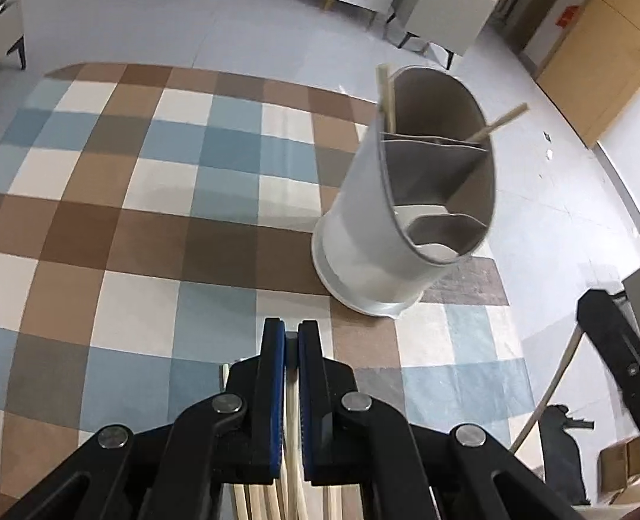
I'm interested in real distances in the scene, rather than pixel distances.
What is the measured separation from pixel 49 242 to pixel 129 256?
7.5 centimetres

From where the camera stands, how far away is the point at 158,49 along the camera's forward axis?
3.178 ft

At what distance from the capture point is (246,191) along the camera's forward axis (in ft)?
1.113

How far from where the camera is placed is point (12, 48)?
62.8cm

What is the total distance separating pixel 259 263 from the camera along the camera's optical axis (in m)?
0.305

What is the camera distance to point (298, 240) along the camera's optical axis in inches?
13.07

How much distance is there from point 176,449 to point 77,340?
21.6 cm

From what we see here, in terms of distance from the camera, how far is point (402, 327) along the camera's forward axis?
0.323m

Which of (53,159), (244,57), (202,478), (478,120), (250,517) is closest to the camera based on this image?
(202,478)

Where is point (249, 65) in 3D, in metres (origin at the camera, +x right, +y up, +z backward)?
(-0.222, 0.640, -1.067)

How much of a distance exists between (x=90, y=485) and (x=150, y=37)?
1.347m

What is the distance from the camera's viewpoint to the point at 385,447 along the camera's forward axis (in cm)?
6.5

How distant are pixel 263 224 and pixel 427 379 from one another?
0.202 m

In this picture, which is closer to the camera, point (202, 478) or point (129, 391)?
point (202, 478)

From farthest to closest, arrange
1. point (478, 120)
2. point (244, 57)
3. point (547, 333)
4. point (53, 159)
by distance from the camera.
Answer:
point (244, 57), point (547, 333), point (53, 159), point (478, 120)

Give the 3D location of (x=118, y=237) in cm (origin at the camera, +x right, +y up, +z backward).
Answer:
(-16.5, 1.8, -26.9)

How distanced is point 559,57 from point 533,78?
1.108 ft

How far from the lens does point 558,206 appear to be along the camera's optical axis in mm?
1327

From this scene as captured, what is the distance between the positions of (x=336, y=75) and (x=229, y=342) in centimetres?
120.0

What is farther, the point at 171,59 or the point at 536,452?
the point at 171,59

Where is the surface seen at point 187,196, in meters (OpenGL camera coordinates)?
(-0.120, 0.057, -0.313)

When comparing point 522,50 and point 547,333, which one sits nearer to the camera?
point 547,333

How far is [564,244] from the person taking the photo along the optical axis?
1195 mm
